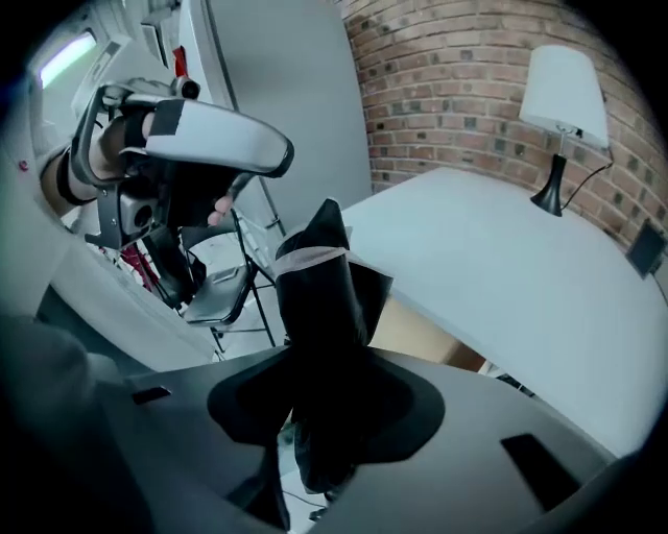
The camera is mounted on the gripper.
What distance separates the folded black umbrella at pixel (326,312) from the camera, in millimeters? 94 millimeters.
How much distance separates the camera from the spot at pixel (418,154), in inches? 19.7 inches.
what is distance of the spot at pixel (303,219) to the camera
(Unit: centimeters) 53.5 centimeters.
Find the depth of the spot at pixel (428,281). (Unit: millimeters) 150 millimeters.
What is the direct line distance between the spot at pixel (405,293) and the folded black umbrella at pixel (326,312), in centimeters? 9.4 centimeters.
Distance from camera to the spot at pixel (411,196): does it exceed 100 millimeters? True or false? True.
